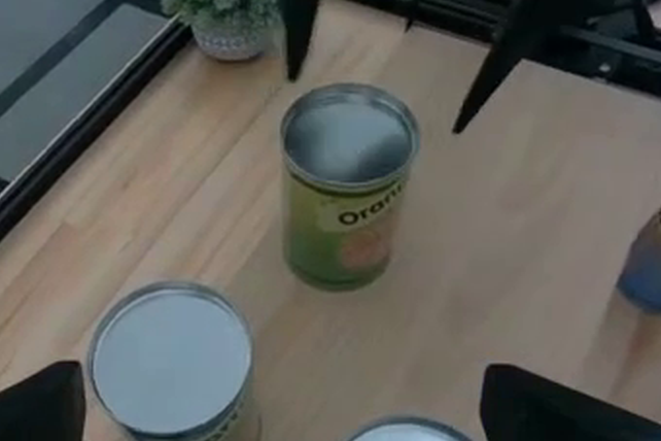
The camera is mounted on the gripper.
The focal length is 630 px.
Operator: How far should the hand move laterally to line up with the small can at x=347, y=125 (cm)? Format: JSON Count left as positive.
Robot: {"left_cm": -4.2}
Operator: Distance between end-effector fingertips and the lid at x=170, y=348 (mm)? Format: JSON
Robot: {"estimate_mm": 155}
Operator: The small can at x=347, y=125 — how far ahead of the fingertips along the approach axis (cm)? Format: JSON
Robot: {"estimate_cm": 21.5}
